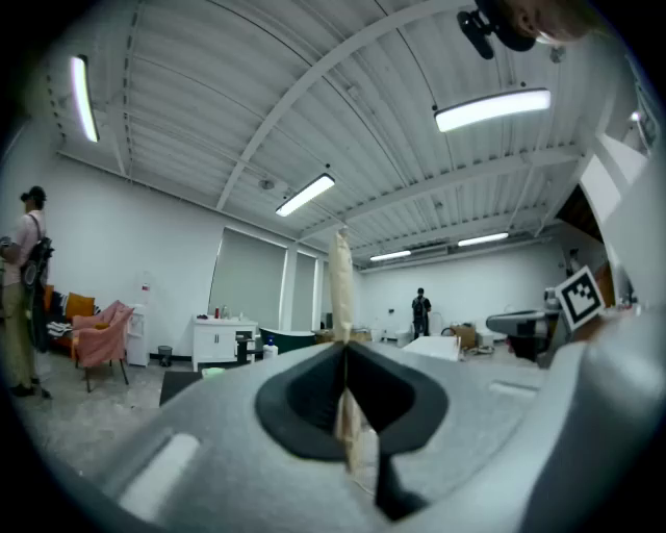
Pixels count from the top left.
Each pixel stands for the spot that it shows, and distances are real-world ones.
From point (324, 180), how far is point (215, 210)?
roughly 2.37 m
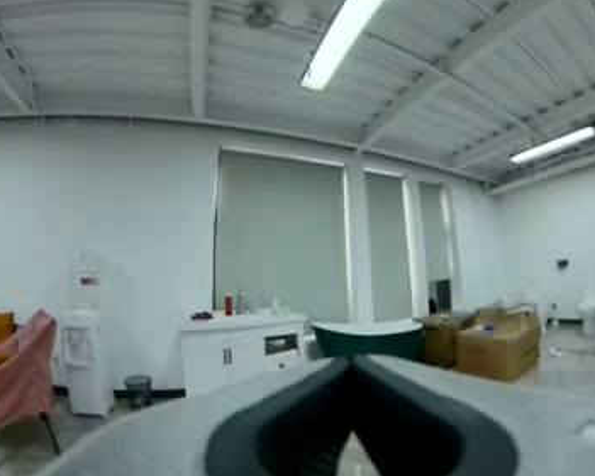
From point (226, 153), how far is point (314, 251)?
roughly 1.46 m
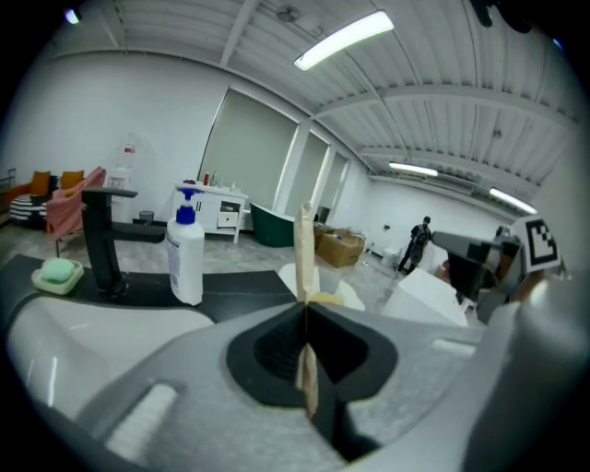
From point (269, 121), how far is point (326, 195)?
roughly 2.30 m
